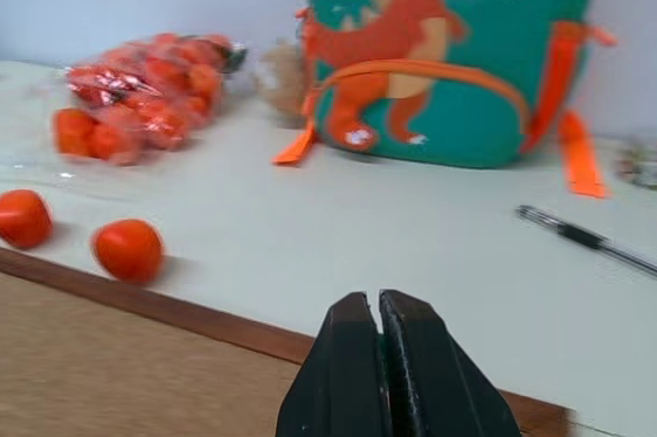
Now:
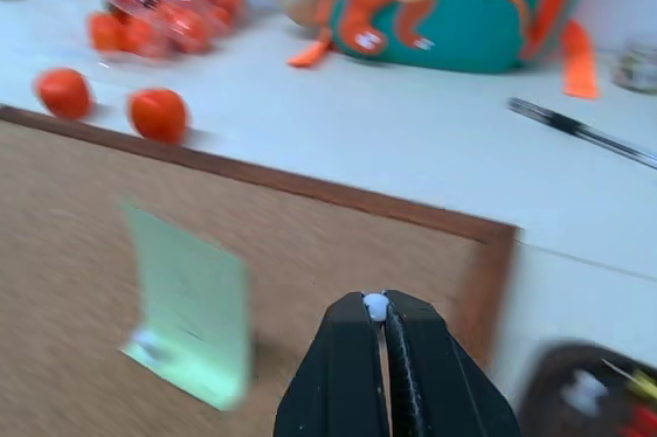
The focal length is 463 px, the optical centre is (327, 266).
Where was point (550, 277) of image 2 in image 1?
out of view
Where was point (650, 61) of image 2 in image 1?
out of view
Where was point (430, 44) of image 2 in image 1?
[424, 140]
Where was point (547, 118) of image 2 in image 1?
[560, 227]
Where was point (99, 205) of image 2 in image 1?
[55, 391]
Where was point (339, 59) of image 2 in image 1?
[327, 153]
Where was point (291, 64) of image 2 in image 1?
[274, 163]
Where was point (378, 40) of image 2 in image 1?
[368, 135]
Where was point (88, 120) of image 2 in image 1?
[48, 252]
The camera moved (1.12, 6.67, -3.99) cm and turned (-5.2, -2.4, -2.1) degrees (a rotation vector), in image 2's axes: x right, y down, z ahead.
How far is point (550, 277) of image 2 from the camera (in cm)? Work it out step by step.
Match in image 1: out of view, so can't triangulate
Depth ~ 22.5 cm
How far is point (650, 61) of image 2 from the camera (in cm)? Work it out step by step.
Match in image 1: out of view, so can't triangulate
Depth ~ 40.3 cm
